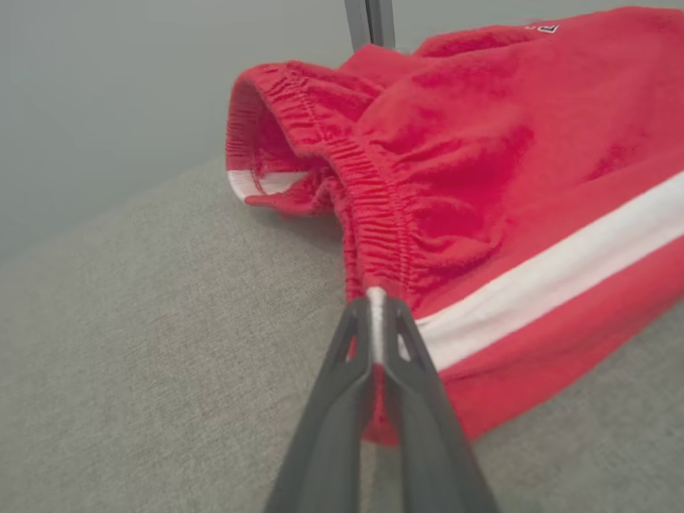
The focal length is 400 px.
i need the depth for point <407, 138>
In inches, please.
6.0 in
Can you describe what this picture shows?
A dark gripper is at the edge of a red garment with a white stripe and a gathered elastic band, lying on a plain grey surface.
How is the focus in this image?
Slightly soft and hazy, with the gripper blurred
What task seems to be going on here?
Gripping or handling a garment
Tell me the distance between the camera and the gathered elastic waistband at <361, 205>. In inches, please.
5.1 in
